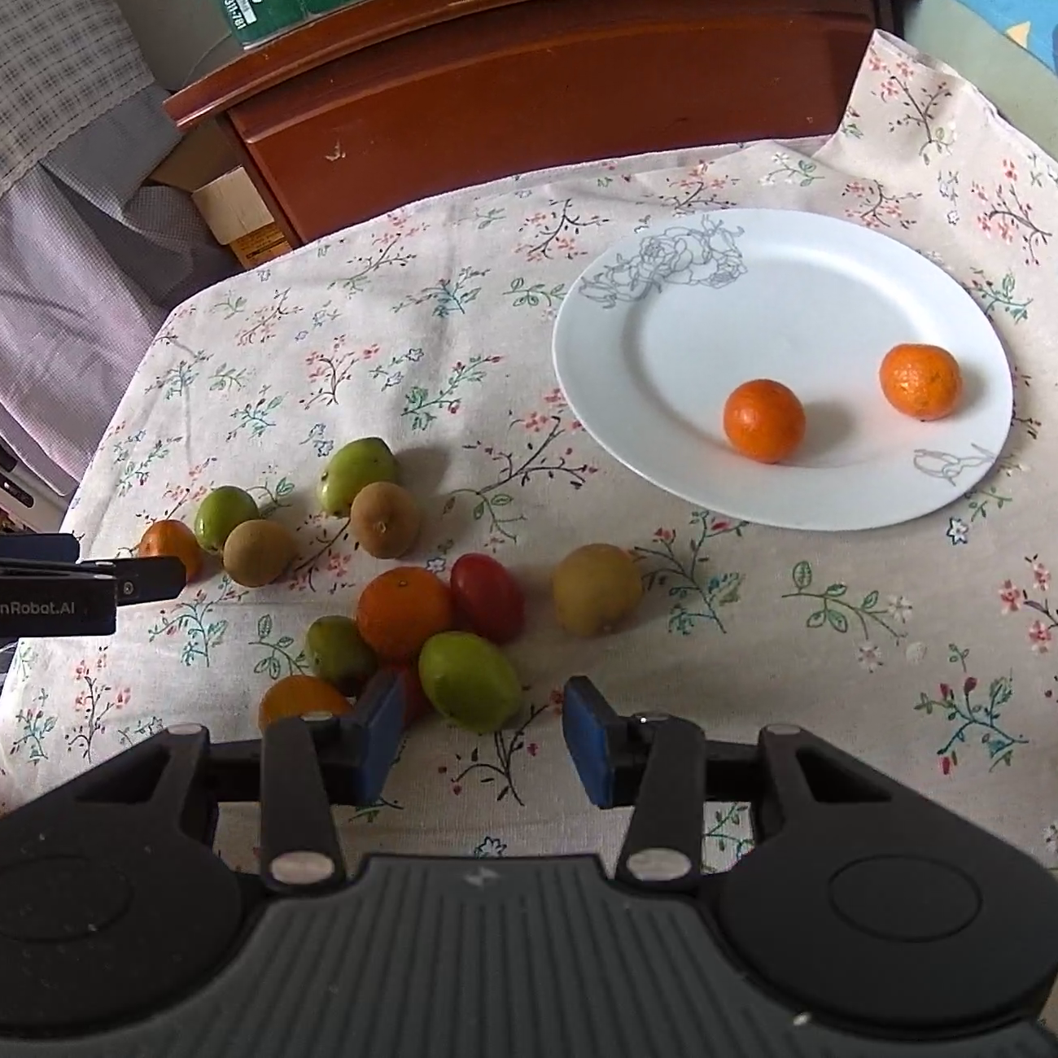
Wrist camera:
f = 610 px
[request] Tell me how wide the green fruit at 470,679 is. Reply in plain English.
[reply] From the image, the width of the green fruit at 470,679 is estimated at 2.3 cm.
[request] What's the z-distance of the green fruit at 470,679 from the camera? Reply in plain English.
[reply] The camera is separated from the green fruit at 470,679 by 14.9 cm.
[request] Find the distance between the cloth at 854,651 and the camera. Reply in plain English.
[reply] The camera sees the cloth at 854,651 at a depth of 16.2 cm.
